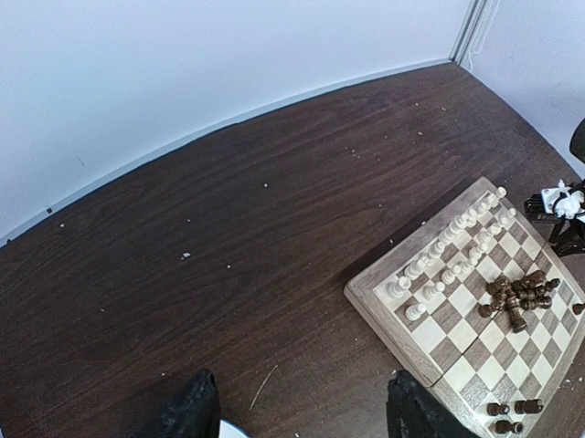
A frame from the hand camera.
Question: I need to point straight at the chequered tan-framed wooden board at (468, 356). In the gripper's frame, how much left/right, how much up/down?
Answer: right 17.9 cm / down 15.6 cm

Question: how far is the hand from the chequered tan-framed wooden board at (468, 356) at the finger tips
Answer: 27.4 cm

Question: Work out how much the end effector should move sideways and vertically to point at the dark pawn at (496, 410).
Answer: right 20.5 cm / down 18.8 cm

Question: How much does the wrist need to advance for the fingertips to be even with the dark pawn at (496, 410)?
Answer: 7.9 cm

